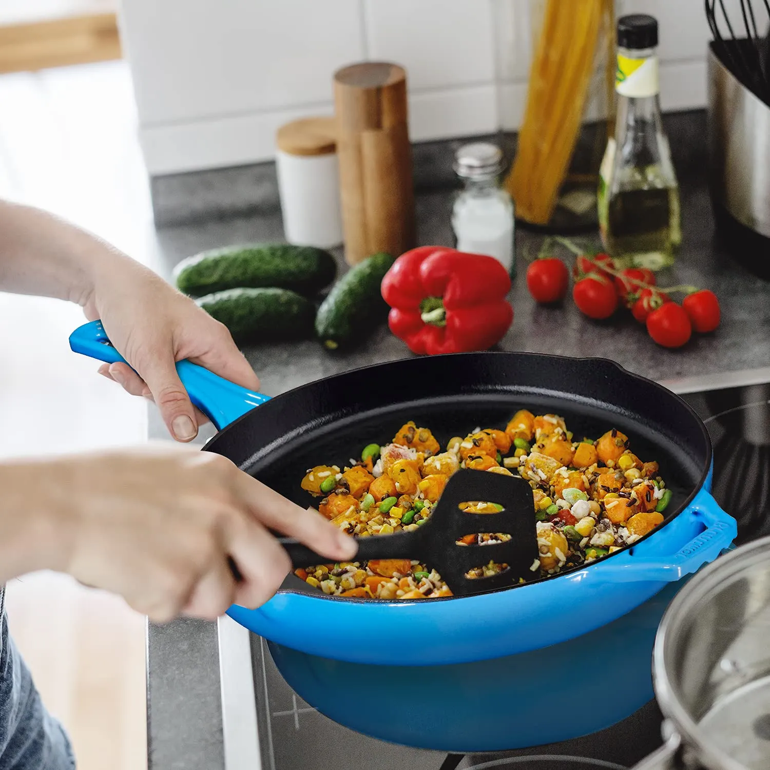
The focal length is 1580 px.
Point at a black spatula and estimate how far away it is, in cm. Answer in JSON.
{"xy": [456, 527], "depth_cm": 93.9}
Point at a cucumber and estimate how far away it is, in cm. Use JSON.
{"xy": [256, 269], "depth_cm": 136.3}
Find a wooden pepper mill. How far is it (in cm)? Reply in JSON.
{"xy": [374, 160], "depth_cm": 137.3}
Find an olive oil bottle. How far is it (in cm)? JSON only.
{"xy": [640, 159], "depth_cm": 132.0}
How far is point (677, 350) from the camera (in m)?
1.264
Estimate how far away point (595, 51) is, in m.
1.353
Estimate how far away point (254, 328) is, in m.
1.311
